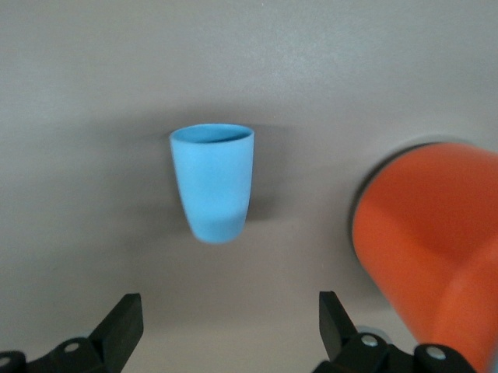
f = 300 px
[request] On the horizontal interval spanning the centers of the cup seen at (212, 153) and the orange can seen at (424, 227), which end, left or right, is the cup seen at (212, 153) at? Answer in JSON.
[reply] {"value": "left"}
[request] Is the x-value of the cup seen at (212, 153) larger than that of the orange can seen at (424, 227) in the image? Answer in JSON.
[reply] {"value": "no"}
